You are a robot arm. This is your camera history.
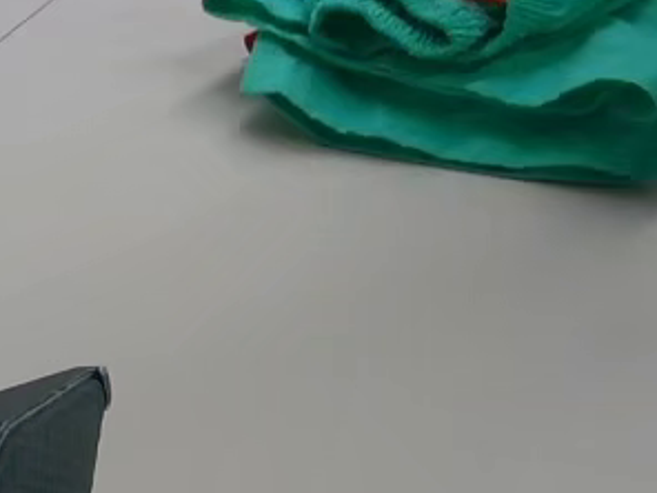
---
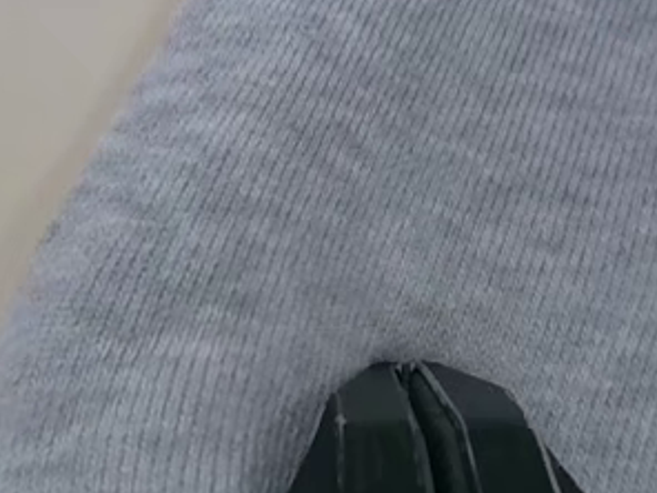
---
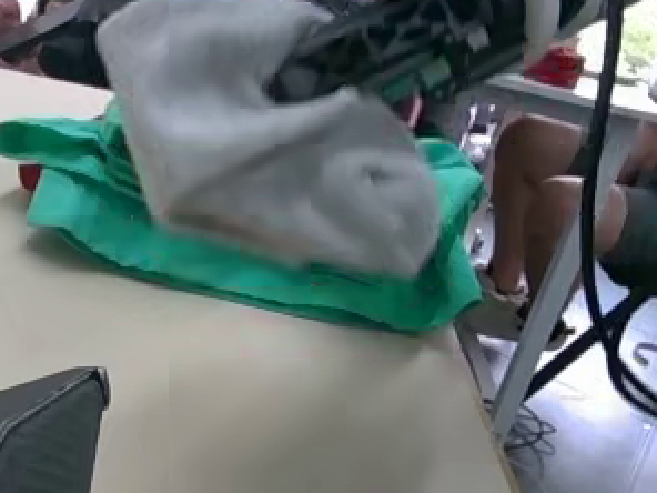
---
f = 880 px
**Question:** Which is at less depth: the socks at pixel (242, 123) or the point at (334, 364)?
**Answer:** socks at pixel (242, 123)

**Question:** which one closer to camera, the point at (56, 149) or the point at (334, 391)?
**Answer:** point at (334, 391)

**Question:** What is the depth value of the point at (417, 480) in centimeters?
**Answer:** 32.7

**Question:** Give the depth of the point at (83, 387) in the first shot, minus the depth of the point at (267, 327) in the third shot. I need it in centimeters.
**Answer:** -31.0

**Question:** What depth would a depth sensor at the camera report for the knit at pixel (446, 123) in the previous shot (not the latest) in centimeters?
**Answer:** 10.0

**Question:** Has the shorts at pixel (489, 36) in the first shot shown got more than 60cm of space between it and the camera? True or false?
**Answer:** false

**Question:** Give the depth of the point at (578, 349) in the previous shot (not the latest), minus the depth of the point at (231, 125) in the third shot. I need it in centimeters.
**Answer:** -20.1

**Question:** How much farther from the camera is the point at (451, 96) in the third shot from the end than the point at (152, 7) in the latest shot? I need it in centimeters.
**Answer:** 10.7

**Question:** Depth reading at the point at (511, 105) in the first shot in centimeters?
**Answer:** 40.3

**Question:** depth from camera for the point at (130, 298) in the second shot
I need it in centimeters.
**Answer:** 8.6

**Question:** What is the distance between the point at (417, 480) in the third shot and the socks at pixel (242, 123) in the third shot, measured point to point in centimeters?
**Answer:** 14.7

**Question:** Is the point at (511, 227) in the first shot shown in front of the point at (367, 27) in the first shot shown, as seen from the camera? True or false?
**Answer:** true

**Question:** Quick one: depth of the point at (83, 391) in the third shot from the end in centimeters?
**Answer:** 9.1

